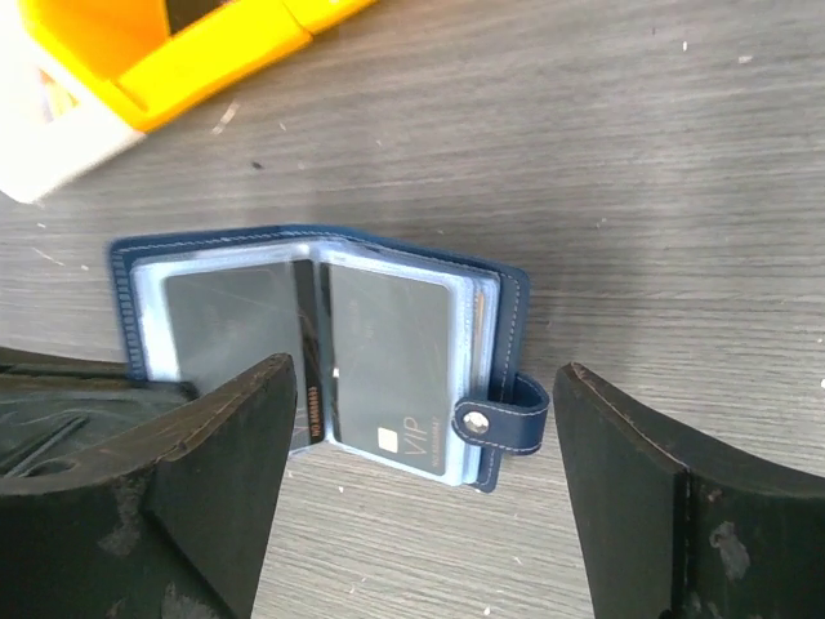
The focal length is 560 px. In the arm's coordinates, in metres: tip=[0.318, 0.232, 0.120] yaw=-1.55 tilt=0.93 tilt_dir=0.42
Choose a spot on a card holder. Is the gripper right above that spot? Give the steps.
Card holder: at (396, 316)
Where the gripper would land: (497, 352)
Error right in the picture ≈ -0.035 m
Error up in the picture ≈ 0.012 m
Picture right, in the arm's axes = (cos(yaw), sin(yaw)) = (cos(-1.55), sin(-1.55)) = (0.021, -1.000)
Picture up, in the arm's axes = (-sin(yaw), cos(yaw)) = (1.000, 0.021)
Move = error right · picture right + error up · picture up = -0.035 · (0.021, -1.000) + 0.012 · (1.000, 0.021) = (0.011, 0.035) m
New position = tip + move = (0.318, 0.232) + (0.011, 0.035) = (0.329, 0.267) m
Length of the move = √(0.011² + 0.035²) = 0.037 m
Lined up (within 0.02 m)? 0.037 ≥ 0.02, so no
